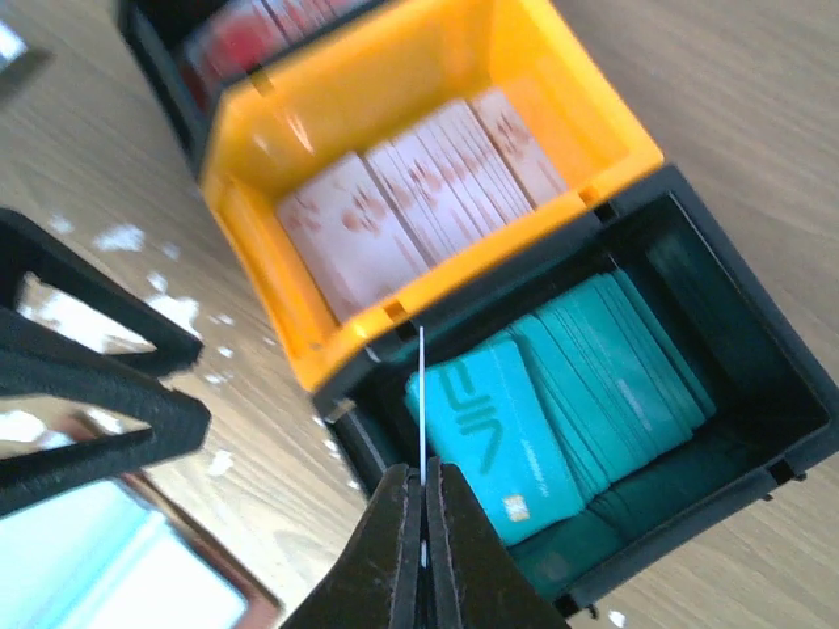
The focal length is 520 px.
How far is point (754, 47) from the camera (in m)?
0.29
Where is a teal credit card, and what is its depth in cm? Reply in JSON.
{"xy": [488, 426], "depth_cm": 24.6}
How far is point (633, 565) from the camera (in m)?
0.18
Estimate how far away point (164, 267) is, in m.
0.29
